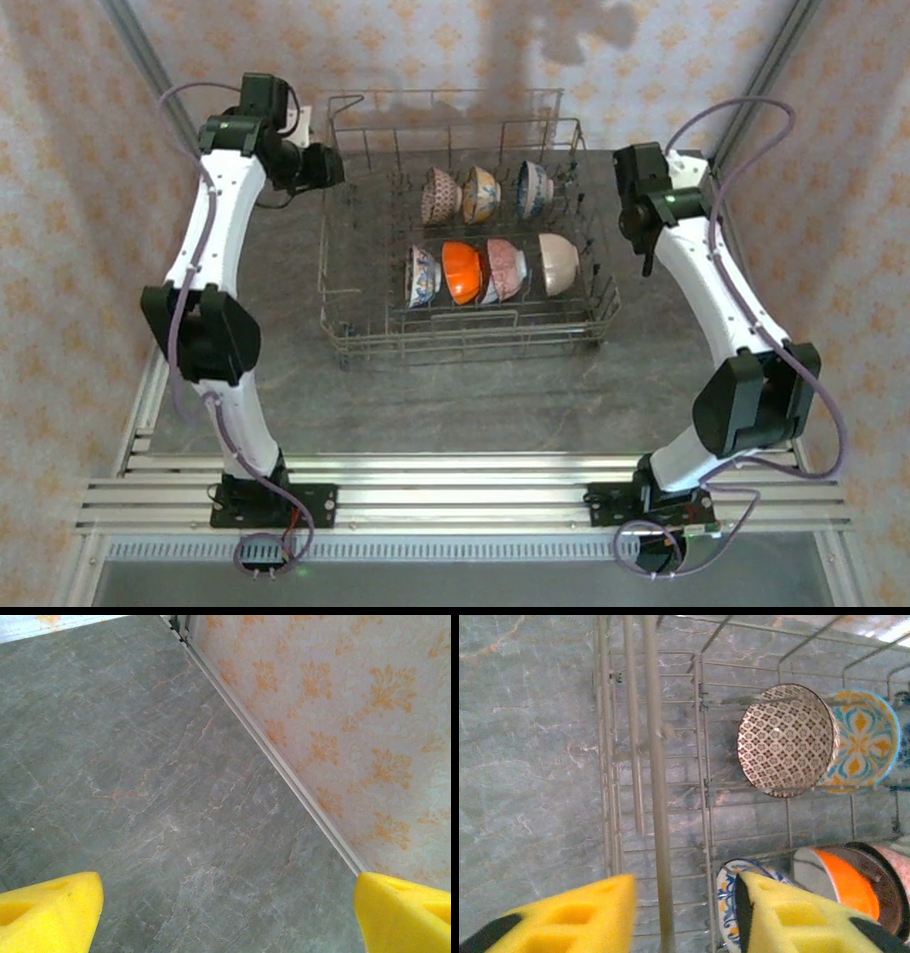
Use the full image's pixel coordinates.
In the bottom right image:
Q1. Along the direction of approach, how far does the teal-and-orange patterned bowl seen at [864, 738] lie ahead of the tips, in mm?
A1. 249 millimeters

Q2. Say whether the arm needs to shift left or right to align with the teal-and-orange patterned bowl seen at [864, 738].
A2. Right

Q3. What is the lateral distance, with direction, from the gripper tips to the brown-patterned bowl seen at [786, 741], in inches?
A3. 4.5 inches right

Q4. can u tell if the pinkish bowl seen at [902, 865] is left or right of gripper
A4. Right

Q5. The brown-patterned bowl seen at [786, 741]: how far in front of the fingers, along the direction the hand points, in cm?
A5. 23.1 centimeters

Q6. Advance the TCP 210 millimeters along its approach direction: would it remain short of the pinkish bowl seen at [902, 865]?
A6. No

